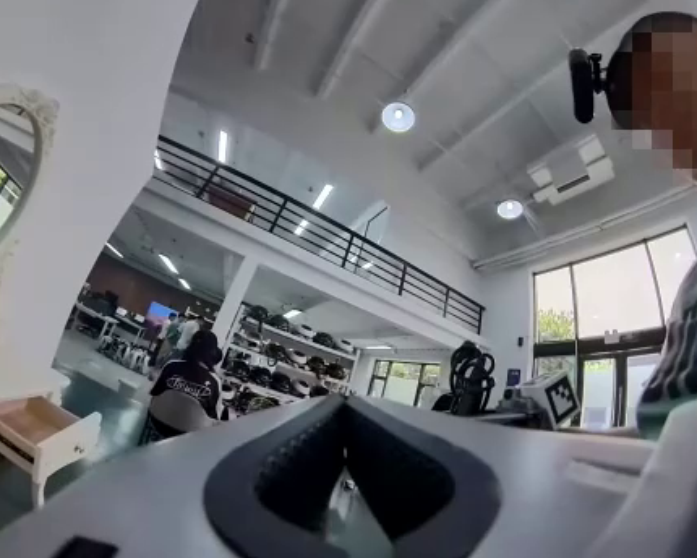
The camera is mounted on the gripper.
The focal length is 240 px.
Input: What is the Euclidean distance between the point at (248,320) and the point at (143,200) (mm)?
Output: Roughly 2378 millimeters.
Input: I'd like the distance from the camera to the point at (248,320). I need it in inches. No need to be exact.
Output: I'd estimate 128 inches.
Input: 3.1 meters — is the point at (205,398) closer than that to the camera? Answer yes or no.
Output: yes
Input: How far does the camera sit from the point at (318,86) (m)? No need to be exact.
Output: It's roughly 4.24 meters from the lens.
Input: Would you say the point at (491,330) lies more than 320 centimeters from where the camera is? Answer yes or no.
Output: yes
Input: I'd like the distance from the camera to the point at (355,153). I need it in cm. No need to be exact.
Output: Roughly 495 centimeters.
